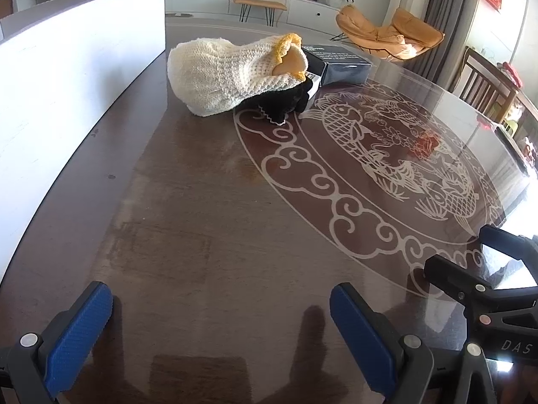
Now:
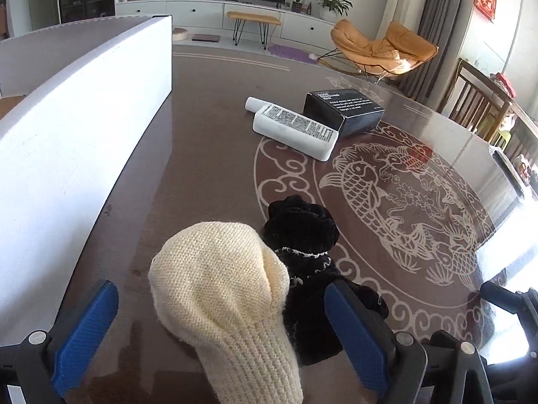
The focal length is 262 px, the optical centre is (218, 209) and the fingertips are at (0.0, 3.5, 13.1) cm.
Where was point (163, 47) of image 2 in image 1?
[156, 7]
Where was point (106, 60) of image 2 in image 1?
[97, 7]
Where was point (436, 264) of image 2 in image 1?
[427, 198]
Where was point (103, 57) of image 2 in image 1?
[94, 4]
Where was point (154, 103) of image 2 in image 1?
[145, 55]
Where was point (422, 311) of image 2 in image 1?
[413, 238]
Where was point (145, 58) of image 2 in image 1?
[137, 13]
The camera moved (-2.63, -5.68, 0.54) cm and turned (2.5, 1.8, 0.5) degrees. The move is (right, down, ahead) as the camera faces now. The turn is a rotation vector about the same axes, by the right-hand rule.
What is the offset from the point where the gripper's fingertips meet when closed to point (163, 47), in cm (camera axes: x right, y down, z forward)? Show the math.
Same point in image 1: (156, 7)
Lens distortion: too large to triangulate
Depth by eye ≈ 23.9 cm
Right of the camera ≈ -6.0 cm
Down from the camera ≈ -17.6 cm
From the fingertips = (right, down, depth) - fingertips = (-6.0, -17.6, 23.9) - (0.0, 3.5, 13.1) = (-6.0, -21.1, 10.8) cm
Would closing now pinch that exact spot? no
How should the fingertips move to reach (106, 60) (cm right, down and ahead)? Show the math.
Same point in image 1: (97, 7)
Lens distortion: too large to triangulate
Depth by eye ≈ 14.0 cm
Right of the camera ≈ -7.4 cm
Down from the camera ≈ -9.8 cm
From the fingertips = (right, down, depth) - fingertips = (-7.4, -9.8, 14.0) - (0.0, 3.5, 13.1) = (-7.4, -13.3, 0.9) cm
Would closing now pinch that exact spot? no
